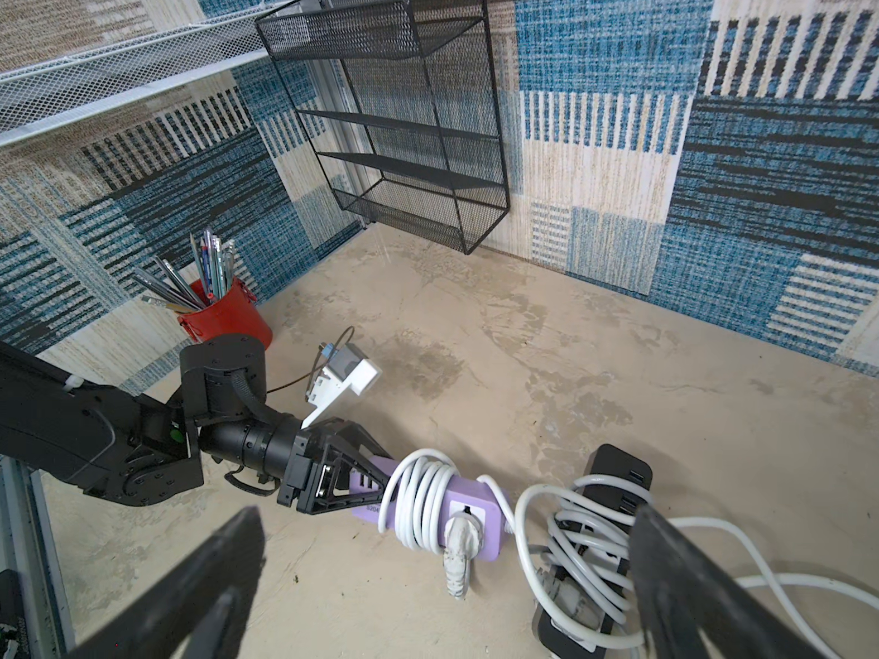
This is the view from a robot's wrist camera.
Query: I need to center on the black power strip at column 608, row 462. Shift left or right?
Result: right
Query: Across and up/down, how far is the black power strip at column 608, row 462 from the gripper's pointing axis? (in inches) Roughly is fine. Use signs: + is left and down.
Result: [-6, 7]
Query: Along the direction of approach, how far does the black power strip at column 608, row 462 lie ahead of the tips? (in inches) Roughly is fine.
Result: 8
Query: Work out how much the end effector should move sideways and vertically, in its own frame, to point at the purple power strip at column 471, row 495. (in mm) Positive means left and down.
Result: [-19, 195]
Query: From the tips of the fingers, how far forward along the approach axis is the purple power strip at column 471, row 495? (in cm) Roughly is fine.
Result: 18
